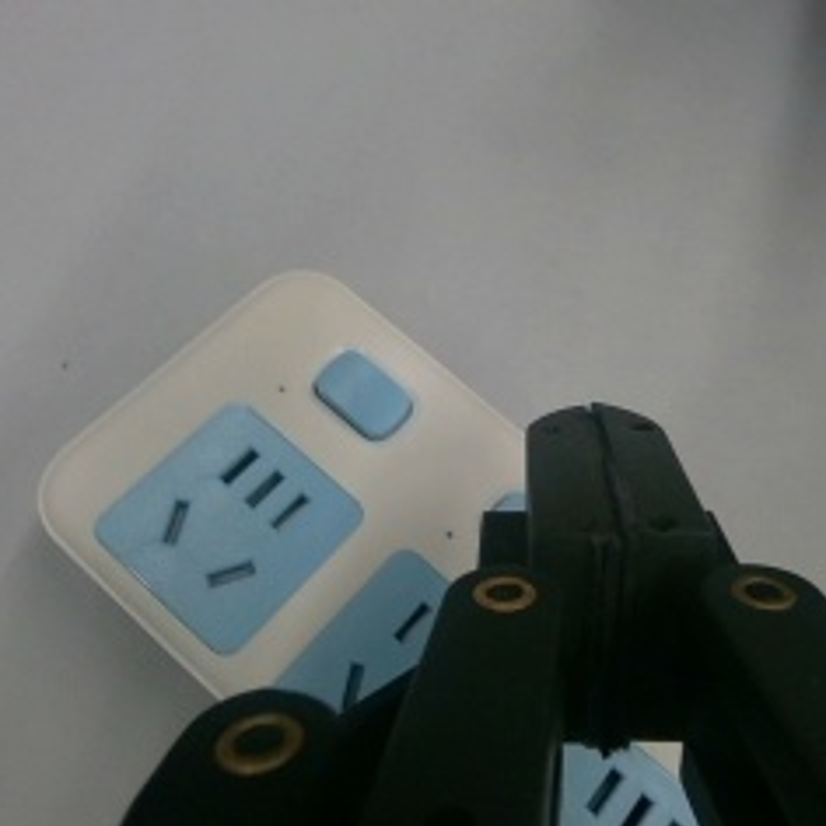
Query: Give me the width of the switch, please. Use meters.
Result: 0.012
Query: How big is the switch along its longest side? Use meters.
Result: 0.019
